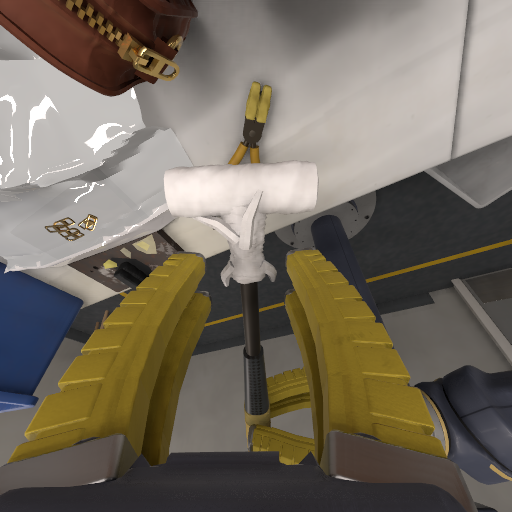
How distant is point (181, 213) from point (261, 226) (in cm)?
4.5

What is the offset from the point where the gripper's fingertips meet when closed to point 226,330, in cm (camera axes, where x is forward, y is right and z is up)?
(219.5, -30.6, -77.0)

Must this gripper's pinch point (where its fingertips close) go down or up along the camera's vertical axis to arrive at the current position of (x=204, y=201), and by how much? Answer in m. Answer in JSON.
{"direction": "up", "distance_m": 0.047}

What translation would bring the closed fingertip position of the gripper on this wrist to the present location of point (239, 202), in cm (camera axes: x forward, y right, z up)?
(-2.9, -0.3, 4.6)

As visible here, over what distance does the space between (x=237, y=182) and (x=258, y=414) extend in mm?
211

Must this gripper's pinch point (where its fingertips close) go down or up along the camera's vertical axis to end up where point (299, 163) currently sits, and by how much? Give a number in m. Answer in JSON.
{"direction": "up", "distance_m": 0.065}

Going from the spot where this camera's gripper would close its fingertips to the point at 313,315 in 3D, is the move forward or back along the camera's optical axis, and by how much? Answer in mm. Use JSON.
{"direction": "back", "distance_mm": 55}

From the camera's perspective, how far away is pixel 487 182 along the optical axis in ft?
2.28

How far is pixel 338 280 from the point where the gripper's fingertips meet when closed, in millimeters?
61

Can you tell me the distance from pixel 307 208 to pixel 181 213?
2.69 inches

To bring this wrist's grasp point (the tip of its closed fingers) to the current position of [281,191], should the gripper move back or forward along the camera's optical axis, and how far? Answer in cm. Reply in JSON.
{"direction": "back", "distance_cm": 3.3}

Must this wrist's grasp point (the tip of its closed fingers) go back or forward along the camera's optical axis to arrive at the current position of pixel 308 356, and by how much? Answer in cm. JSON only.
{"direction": "back", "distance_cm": 4.1}

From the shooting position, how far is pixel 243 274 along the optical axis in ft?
0.46

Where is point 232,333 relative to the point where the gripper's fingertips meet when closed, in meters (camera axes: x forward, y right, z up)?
(2.254, -0.249, -0.823)

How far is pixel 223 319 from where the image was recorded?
215.2 centimetres

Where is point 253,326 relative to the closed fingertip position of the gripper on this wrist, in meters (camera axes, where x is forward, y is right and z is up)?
(0.019, 0.004, -0.034)

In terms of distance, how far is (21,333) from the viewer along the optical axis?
1.155 ft

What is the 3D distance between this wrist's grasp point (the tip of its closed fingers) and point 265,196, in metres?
0.06

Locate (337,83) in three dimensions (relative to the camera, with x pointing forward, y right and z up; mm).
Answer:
(192, 71, 150)

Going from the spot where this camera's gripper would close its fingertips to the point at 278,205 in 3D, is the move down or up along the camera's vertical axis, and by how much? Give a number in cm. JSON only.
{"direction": "up", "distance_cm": 4.5}
